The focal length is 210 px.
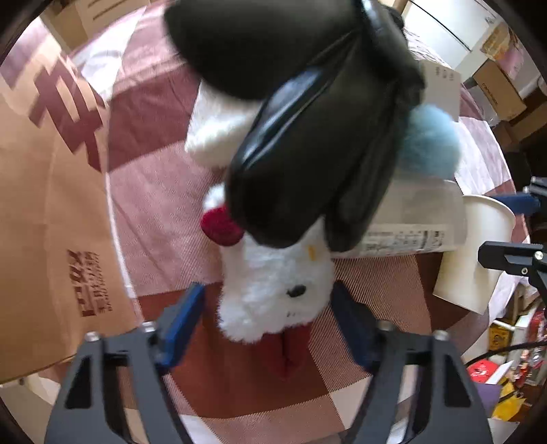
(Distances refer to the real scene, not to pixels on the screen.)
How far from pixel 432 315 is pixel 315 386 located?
112 mm

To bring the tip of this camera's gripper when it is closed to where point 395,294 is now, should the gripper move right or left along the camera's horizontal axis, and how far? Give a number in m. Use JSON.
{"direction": "right", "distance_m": 0.092}

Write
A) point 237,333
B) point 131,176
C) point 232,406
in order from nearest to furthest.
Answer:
1. point 237,333
2. point 232,406
3. point 131,176

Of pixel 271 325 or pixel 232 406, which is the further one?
pixel 232 406

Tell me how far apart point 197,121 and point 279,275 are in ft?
0.322

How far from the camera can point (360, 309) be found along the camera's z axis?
0.086 meters

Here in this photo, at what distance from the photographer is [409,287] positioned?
129mm

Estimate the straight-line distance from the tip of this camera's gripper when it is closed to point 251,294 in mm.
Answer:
41

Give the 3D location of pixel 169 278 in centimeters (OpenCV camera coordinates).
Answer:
(-6.7, 3.3, 12.8)

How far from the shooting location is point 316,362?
12.2cm

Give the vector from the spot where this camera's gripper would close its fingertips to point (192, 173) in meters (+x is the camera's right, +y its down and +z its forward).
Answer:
(-0.053, -0.075, 0.007)

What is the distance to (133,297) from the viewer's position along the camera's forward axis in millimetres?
125

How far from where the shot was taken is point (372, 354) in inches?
2.49

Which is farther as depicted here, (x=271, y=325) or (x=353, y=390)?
(x=353, y=390)

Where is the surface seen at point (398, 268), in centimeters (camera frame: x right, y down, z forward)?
(9.4, 2.8, 13.1)

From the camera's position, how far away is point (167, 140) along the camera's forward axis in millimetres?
141

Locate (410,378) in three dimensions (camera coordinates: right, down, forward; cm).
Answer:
(12.6, 13.1, 11.9)

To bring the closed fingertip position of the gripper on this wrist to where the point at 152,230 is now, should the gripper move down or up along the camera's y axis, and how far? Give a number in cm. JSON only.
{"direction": "up", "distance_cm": 3.5}

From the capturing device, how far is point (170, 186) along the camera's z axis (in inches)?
5.36

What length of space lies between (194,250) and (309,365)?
0.112 m

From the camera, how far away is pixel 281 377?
120 millimetres

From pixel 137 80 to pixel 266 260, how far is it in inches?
9.28

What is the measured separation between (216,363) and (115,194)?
0.150 m

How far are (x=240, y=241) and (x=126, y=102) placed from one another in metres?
0.196

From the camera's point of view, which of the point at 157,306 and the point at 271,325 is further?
the point at 157,306

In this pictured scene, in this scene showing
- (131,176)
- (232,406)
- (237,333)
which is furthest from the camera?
(131,176)

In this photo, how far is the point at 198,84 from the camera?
14.9 cm
